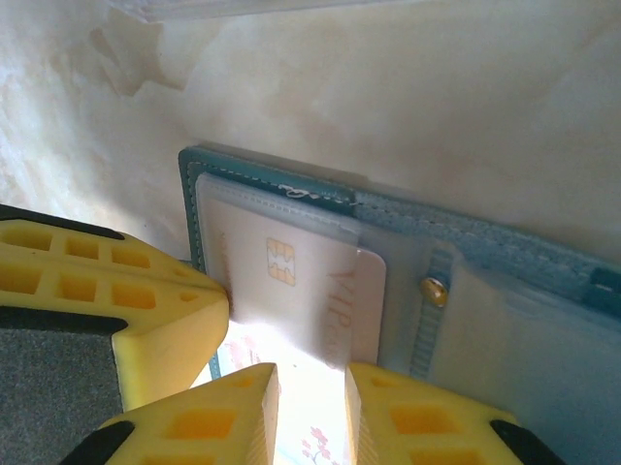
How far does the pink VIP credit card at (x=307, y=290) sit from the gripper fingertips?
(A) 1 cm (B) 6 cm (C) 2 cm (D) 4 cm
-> C
